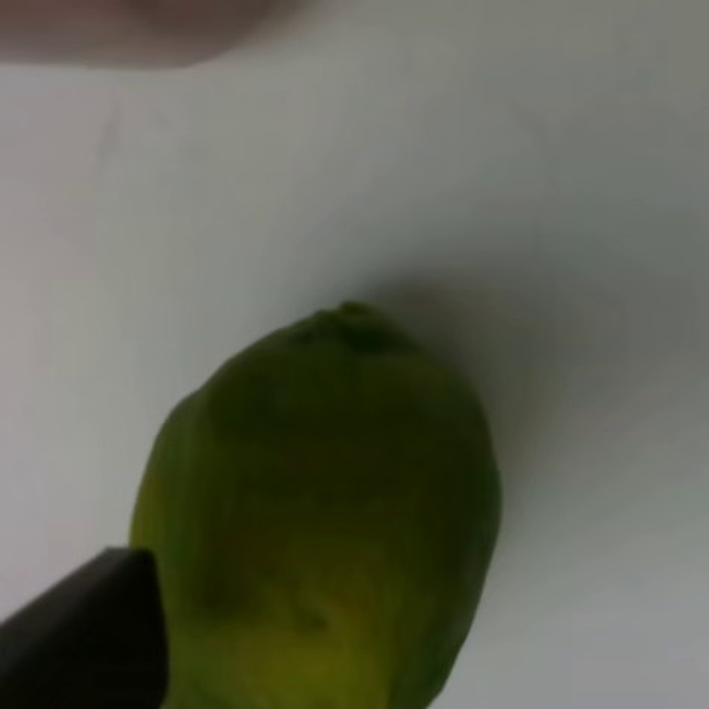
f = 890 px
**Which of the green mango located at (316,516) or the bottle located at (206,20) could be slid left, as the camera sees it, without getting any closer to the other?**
the bottle

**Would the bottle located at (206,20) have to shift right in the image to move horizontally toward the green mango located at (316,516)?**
yes

